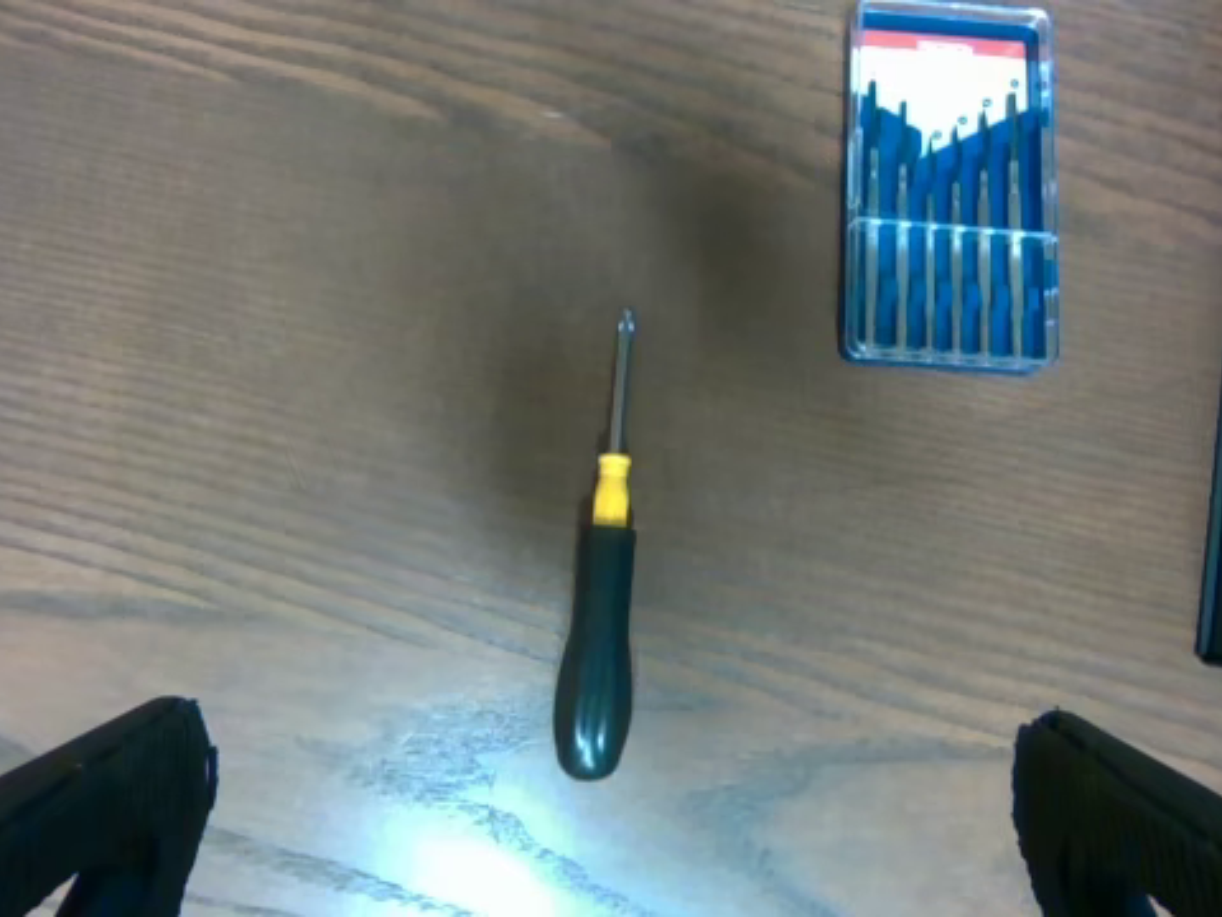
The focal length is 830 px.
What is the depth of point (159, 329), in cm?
28.0
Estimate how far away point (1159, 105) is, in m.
0.304
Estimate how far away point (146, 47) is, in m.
0.296
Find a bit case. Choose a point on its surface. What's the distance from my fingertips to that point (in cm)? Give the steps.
Where the fingertips would meet: at (608, 753), depth ≈ 9.5 cm
Bit case: at (953, 169), depth ≈ 29.1 cm
Ahead = object depth − fingertip depth = 29.1 − 9.5 = 19.6 cm
Right of the fingertips ≈ 12.0 cm
Down from the fingertips ≈ -13.6 cm
Distance = √(ahead² + right² + down²) = √(19.6² + 12.0² + (-13.6)²) = 26.7 cm
